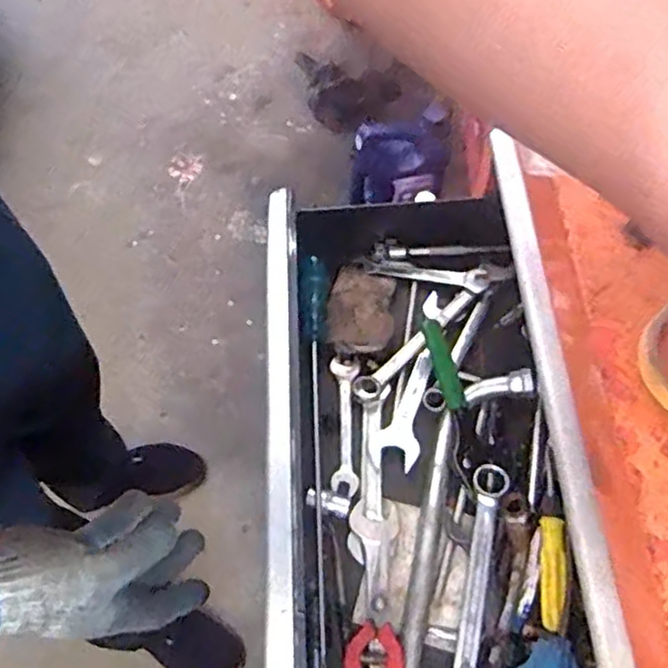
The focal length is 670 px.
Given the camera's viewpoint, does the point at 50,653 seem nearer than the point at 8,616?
No

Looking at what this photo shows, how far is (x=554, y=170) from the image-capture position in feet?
1.65

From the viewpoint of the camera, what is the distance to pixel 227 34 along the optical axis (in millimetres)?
2213

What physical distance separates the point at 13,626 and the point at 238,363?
3.788 ft

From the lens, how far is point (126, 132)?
200.6cm

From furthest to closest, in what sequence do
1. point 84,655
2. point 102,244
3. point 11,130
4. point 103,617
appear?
point 11,130 → point 102,244 → point 84,655 → point 103,617

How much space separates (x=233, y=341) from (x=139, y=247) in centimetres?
40.9

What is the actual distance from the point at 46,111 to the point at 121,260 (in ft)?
2.30

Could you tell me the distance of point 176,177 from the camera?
1.90 metres

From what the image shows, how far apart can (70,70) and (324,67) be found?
0.85m

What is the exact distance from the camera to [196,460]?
1.40m

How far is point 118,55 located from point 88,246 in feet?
2.71

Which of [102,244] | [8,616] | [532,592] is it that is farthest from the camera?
[102,244]

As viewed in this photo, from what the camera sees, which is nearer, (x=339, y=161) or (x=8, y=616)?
(x=8, y=616)

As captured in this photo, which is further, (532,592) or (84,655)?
(84,655)

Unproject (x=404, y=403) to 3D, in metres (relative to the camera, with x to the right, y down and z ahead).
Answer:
(0.068, 0.069, 0.668)

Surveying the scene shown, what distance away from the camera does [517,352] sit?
70.4cm

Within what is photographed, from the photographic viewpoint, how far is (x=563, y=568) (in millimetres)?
558

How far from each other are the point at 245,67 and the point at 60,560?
1.97 meters

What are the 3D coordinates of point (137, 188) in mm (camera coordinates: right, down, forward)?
(-561, -414, 1884)

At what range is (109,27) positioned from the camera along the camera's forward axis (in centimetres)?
228.2

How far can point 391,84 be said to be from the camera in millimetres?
1989

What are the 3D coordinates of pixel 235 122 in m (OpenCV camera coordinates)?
(-0.307, -0.648, 2.052)
